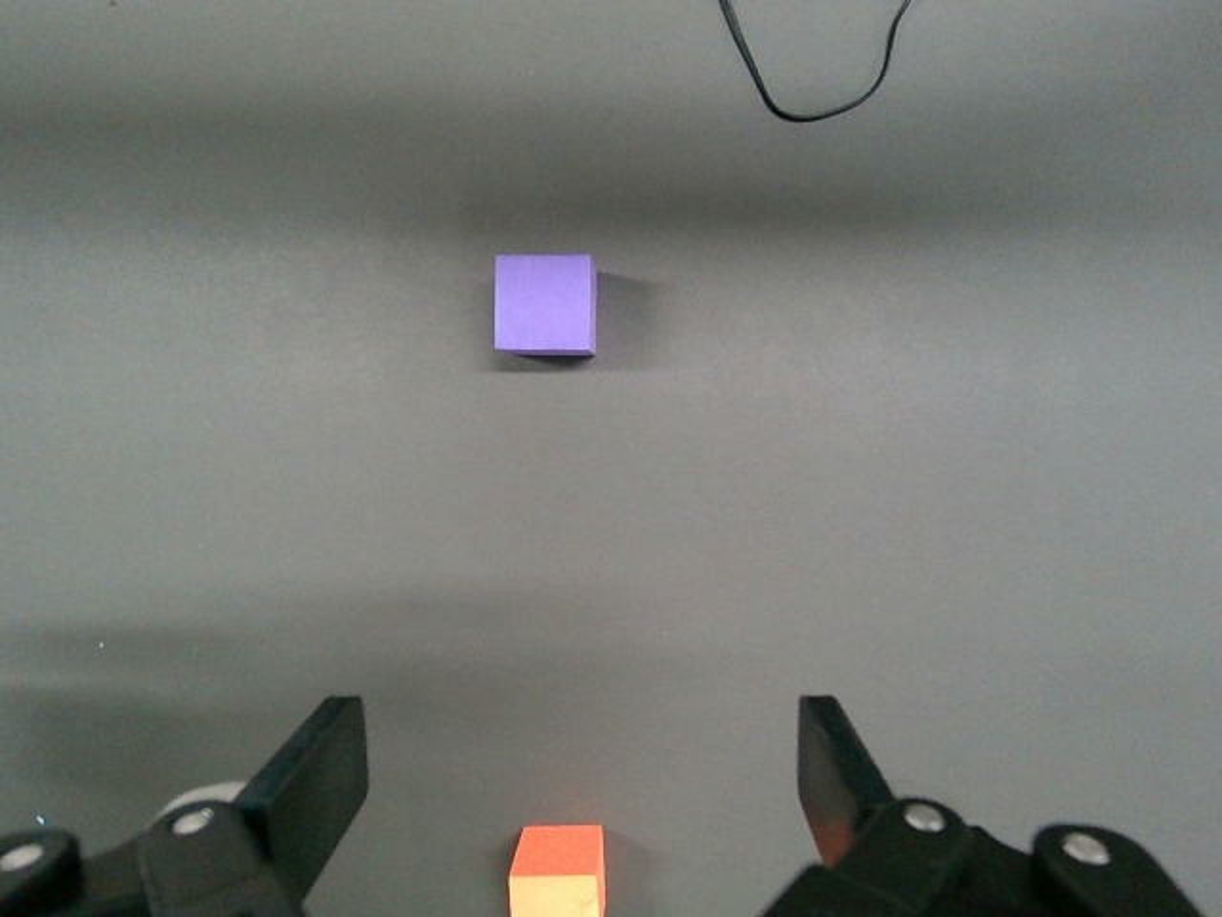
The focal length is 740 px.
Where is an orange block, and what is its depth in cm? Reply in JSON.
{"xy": [558, 874], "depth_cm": 49.4}
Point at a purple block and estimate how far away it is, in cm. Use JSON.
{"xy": [545, 291], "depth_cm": 46.1}
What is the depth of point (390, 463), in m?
0.537
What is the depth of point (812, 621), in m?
0.532
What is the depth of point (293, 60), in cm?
51.7
